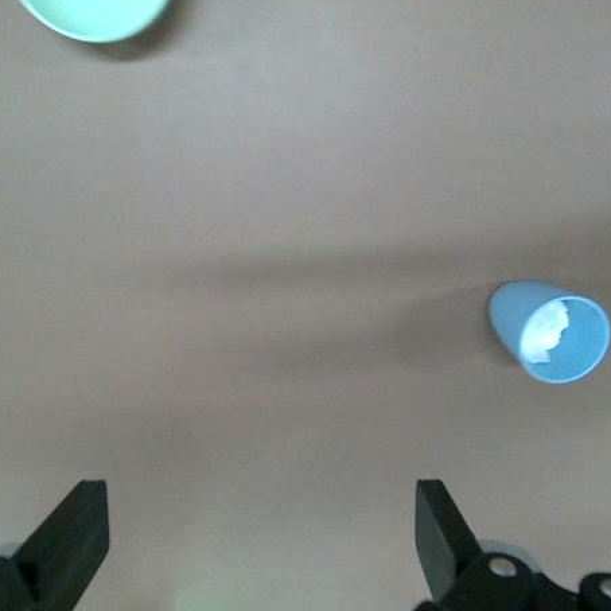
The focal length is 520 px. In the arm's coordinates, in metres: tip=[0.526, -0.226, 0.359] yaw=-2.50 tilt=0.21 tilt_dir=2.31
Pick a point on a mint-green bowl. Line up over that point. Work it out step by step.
Mint-green bowl: pixel (98, 4)
Spot straight below the gripper: (277, 248)
Error right in the picture ≈ -0.145 m
Error up in the picture ≈ 0.214 m
Picture right, in the arm's axes = (cos(yaw), sin(yaw)) = (cos(-2.50), sin(-2.50)) = (-0.801, -0.598)
Picture up, in the arm's axes = (-sin(yaw), cos(yaw)) = (0.598, -0.801)
Move = error right × picture right + error up × picture up = -0.145 × (-0.801, -0.598) + 0.214 × (0.598, -0.801) = (0.244, -0.085) m
New position = tip + move = (0.526, -0.226) + (0.244, -0.085) = (0.770, -0.311) m
Length of the move = √(0.244² + (-0.085)²) = 0.258 m
Lined up before moving (within 0.02 m)? 0.258 ≥ 0.02, so no
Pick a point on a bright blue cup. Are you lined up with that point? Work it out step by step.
Bright blue cup: pixel (583, 345)
Spot straight below the gripper: (277, 248)
Error right in the picture ≈ 0.277 m
Error up in the picture ≈ -0.081 m
Picture right, in the arm's axes = (cos(yaw), sin(yaw)) = (cos(-2.50), sin(-2.50)) = (-0.801, -0.598)
Picture up, in the arm's axes = (-sin(yaw), cos(yaw)) = (0.598, -0.801)
Move = error right × picture right + error up × picture up = 0.277 × (-0.801, -0.598) + (-0.081) × (0.598, -0.801) = (-0.270, -0.101) m
New position = tip + move = (0.526, -0.226) + (-0.270, -0.101) = (0.256, -0.327) m
Length of the move = √((-0.270)² + (-0.101)²) = 0.288 m
Lined up (within 0.02 m)? 0.288 ≥ 0.02, so no
